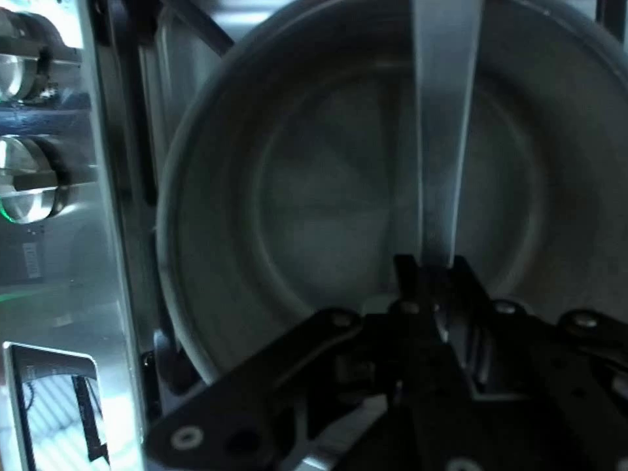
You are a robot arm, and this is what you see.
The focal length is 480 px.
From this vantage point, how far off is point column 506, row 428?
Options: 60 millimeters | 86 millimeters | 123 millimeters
86 millimeters
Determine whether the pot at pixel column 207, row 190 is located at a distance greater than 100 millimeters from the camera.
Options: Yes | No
Yes
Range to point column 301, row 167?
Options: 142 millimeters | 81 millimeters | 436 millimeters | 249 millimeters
249 millimeters
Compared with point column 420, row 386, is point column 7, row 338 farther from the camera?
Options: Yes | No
Yes
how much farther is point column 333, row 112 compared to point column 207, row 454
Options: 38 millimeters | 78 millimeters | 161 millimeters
161 millimeters
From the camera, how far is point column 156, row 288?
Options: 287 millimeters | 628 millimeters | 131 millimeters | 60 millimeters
287 millimeters
